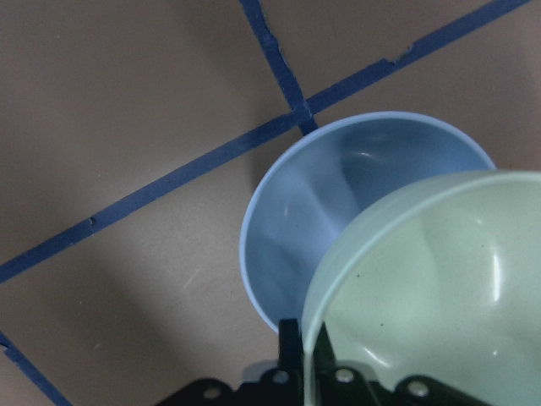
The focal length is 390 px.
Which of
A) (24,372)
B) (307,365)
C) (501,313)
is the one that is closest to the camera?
(307,365)

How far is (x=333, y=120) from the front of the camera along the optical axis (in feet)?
0.747

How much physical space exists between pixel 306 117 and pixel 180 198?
88 millimetres

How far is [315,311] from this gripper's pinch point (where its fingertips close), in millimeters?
32

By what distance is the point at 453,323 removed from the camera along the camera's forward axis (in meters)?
0.182

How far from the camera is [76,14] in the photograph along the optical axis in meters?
0.197

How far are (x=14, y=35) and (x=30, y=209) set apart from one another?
94mm

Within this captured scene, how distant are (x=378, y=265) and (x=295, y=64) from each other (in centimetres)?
11.6

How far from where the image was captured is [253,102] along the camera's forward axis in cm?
22.0

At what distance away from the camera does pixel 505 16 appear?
217 millimetres

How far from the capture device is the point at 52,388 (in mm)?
273

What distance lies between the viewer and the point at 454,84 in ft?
0.746

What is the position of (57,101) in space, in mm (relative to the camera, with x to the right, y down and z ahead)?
(-115, -54, 210)

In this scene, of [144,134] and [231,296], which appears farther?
[231,296]

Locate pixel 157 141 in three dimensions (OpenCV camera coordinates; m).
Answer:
(-0.065, -0.035, 0.222)

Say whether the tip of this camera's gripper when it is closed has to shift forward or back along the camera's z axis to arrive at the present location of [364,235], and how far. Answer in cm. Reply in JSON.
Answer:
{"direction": "back", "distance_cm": 1.8}

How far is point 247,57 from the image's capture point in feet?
0.695

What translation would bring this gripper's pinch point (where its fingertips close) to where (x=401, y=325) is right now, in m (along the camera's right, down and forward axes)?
(0.049, -0.001, 0.023)

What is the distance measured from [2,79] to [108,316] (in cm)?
15.3

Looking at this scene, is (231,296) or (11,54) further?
(231,296)

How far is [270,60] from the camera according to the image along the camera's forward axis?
0.214 meters

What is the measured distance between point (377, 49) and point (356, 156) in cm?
6.0

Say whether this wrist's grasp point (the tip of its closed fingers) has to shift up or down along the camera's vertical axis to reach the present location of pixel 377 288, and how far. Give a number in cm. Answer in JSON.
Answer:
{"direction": "up", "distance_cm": 1.9}

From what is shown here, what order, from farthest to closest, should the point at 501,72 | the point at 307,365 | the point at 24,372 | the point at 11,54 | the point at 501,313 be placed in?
the point at 24,372
the point at 501,72
the point at 11,54
the point at 501,313
the point at 307,365

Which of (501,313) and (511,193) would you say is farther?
(501,313)

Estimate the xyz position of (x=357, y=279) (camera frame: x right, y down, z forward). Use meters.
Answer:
(0.038, 0.034, 0.176)

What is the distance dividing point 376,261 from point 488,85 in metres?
0.136
